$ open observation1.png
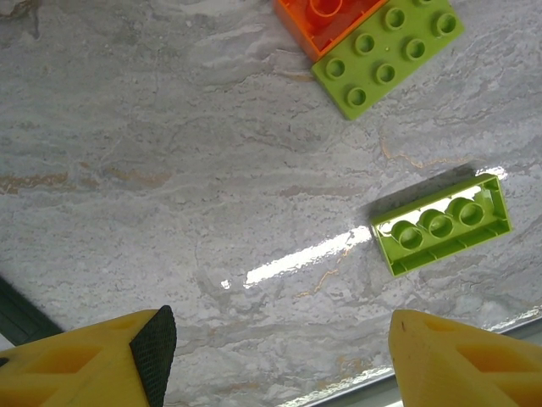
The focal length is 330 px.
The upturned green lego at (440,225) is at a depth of 17 centimetres.
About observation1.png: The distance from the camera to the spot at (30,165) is 17 centimetres.
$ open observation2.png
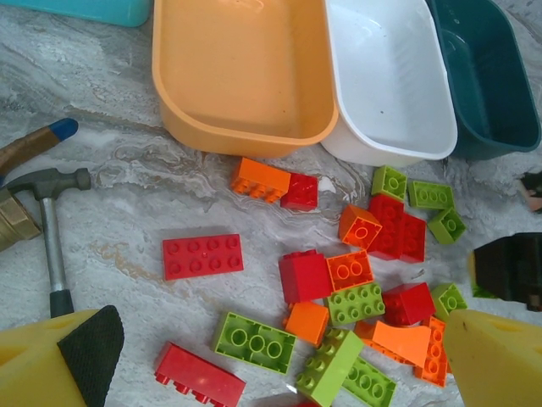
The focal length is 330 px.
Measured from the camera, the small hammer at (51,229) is 24 centimetres away.
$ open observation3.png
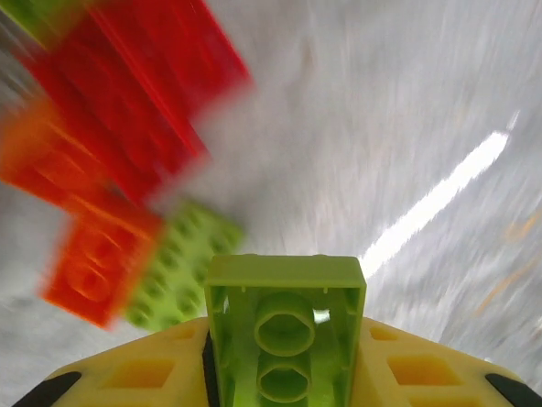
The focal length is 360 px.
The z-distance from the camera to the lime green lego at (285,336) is 8 centimetres.
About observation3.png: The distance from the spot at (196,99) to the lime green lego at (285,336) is 9 centimetres.
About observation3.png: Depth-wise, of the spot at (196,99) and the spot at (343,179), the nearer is the spot at (196,99).
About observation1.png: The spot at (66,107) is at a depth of 16 centimetres.
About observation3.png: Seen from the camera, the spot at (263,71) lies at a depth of 14 centimetres.
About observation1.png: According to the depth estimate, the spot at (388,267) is 17 centimetres from the camera.
